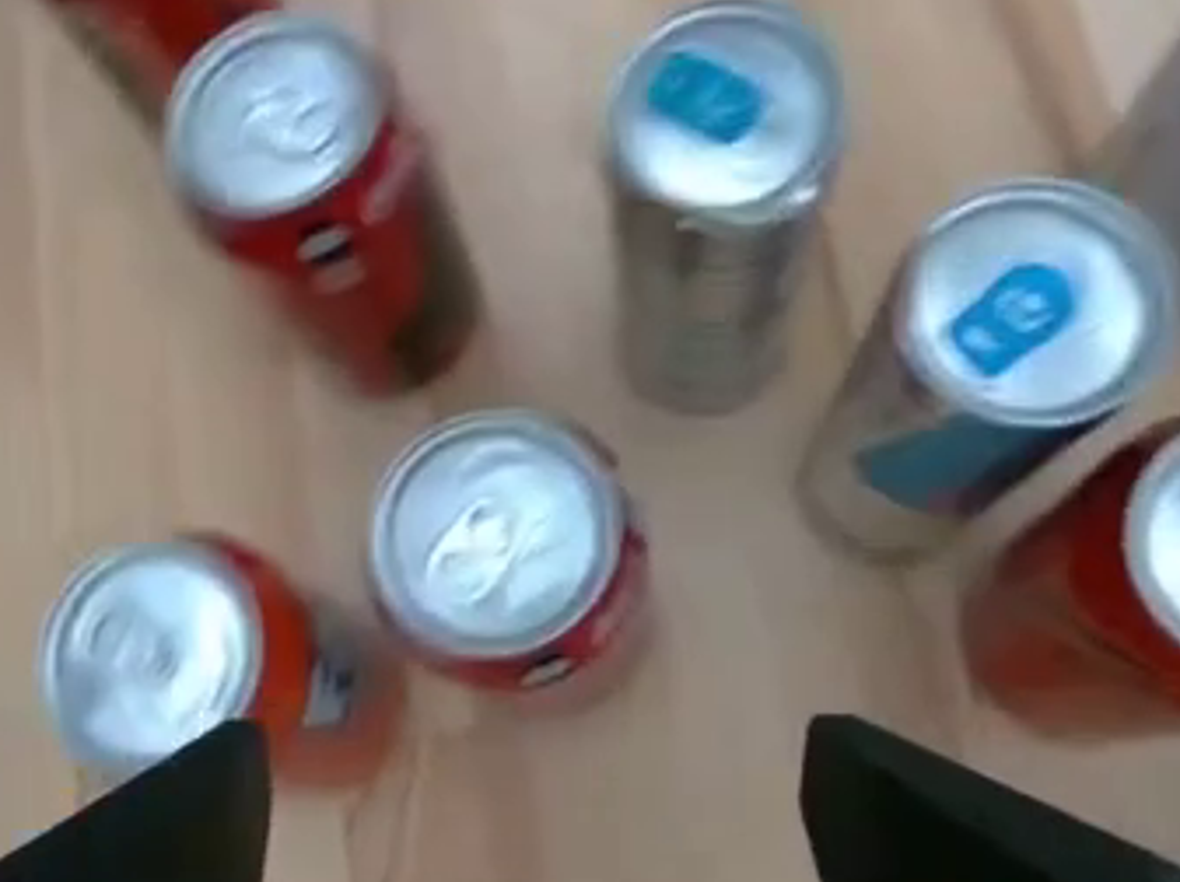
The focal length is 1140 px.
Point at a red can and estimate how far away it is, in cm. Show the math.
Pixel: (292, 141)
Opposite edges: (260, 271), (412, 127)
Size in the image = √((412 - 260)² + (271 - 127)²) = 209 px
True size ≈ 5.2 cm
Depth = focal length · true size / size in the image = 1140 · 5.2 / 209 = 28.4 cm
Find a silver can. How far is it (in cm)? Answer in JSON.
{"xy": [726, 138], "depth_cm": 24.0}
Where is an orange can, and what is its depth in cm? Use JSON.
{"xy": [190, 642], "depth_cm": 25.3}
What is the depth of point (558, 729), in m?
0.354
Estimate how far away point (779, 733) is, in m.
0.341
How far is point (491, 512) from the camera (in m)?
0.245
